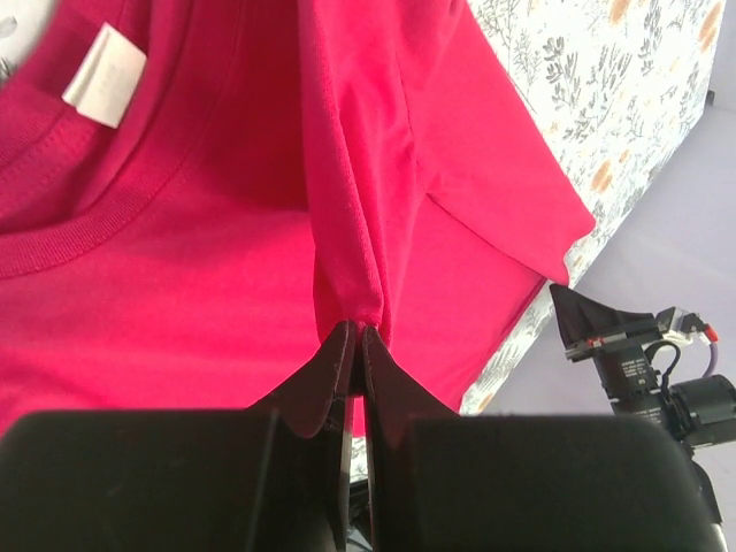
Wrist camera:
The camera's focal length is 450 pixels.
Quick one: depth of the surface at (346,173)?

16.1cm

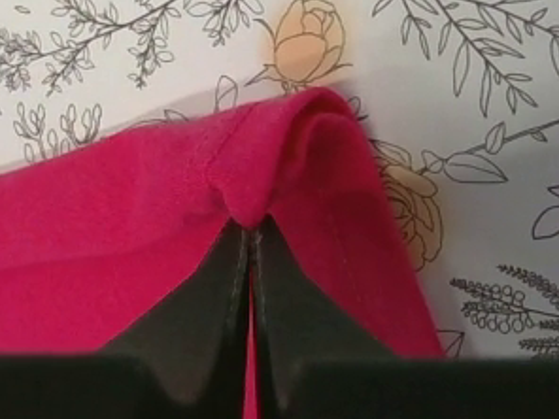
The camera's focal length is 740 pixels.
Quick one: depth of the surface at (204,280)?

10.8cm

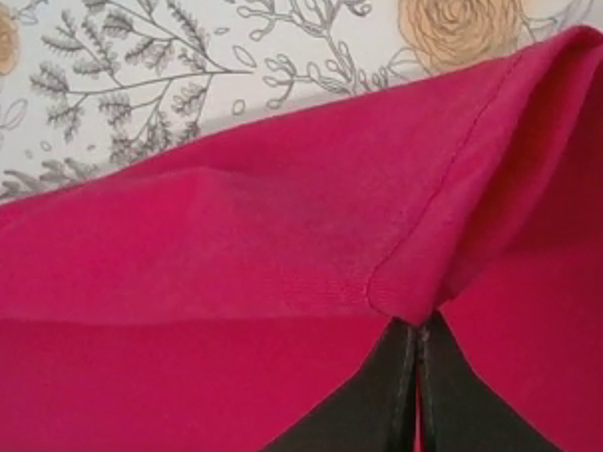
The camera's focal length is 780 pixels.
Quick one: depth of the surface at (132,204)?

29.6cm

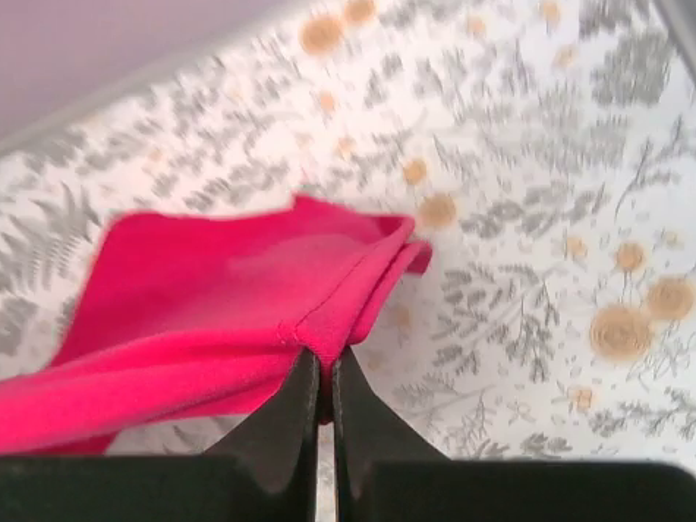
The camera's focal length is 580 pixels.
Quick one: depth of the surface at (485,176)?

45.6cm

